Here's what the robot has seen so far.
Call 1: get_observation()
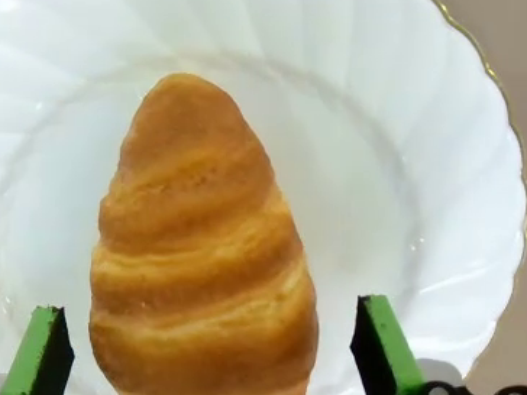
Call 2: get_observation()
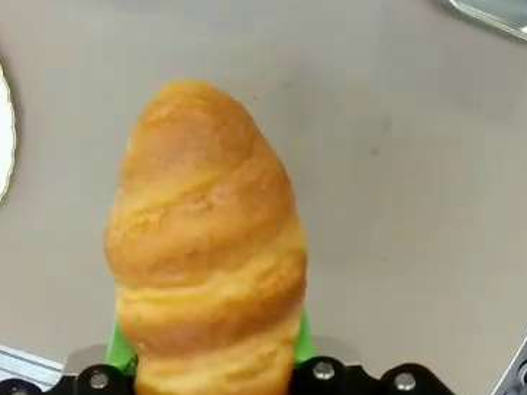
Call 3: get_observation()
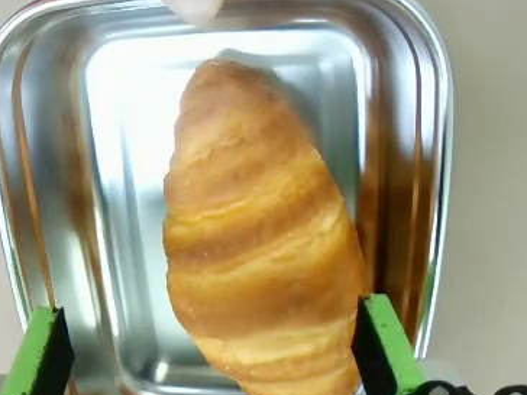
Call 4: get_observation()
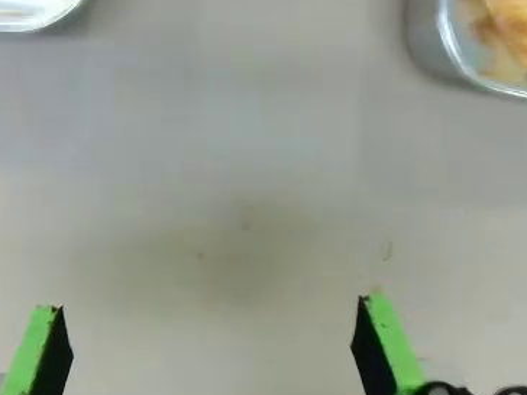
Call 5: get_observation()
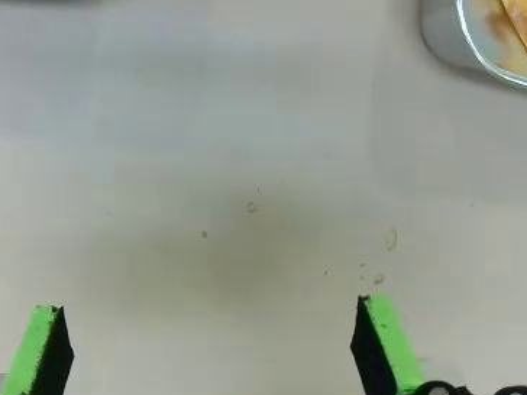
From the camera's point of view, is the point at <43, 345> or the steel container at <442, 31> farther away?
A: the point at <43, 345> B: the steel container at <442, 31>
B
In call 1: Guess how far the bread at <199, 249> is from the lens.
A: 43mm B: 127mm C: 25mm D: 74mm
B
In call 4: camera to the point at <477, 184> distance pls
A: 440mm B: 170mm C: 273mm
C
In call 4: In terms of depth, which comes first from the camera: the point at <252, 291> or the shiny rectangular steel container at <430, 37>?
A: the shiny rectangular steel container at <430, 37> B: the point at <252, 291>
A
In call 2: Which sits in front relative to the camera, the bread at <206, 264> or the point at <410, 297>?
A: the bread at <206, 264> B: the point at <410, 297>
A
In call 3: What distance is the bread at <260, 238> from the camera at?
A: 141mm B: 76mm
A
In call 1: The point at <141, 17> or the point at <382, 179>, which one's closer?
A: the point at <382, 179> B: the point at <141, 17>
B
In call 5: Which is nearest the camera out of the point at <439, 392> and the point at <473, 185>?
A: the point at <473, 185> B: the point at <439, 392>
B
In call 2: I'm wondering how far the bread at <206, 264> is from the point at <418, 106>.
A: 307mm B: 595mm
A
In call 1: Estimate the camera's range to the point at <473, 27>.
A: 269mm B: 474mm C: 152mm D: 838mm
C
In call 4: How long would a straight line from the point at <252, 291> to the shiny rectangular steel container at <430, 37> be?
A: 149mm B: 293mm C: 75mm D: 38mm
A
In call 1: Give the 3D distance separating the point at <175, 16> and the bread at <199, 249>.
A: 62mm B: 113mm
A
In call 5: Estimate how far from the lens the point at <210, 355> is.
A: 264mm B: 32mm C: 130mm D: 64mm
A
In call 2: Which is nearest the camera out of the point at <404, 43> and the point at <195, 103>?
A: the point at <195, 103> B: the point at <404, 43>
A
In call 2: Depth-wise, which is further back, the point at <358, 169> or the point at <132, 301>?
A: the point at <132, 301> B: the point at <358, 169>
B
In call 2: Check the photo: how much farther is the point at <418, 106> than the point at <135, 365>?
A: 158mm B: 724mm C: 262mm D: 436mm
C
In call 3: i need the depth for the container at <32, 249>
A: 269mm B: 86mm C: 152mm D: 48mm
C
